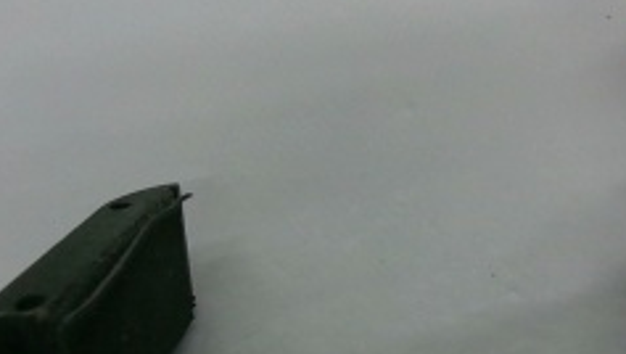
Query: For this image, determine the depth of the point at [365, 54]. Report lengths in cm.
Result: 12.5
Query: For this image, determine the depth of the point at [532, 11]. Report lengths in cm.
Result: 12.6
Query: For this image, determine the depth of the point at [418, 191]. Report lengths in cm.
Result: 10.8
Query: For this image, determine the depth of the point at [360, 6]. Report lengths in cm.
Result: 13.2
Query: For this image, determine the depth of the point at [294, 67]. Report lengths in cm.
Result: 12.6
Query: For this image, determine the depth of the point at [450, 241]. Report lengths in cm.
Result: 10.3
